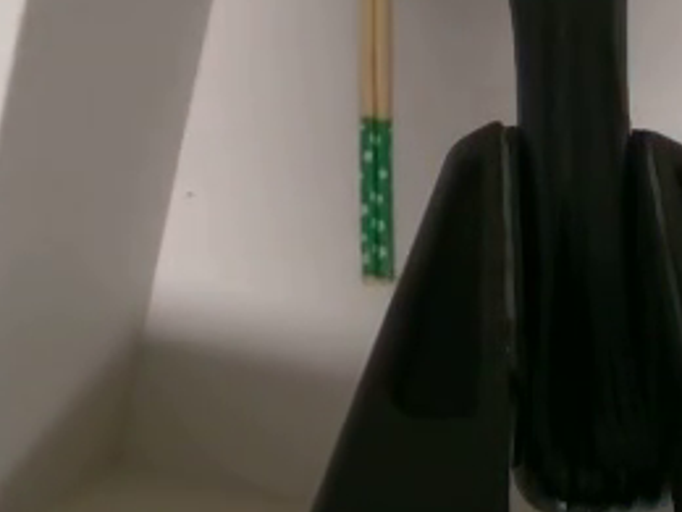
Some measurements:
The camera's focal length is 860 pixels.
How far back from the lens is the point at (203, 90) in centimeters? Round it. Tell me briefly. The depth is 41 centimeters.
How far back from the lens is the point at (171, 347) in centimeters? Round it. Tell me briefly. The depth is 42 centimeters.
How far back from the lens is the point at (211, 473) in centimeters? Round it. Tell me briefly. The depth is 42 centimeters.
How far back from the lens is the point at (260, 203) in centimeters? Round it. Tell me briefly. The depth is 41 centimeters.
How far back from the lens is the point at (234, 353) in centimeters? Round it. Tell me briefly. The depth is 41 centimeters.
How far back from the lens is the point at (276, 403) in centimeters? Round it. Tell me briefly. The depth is 41 centimeters.
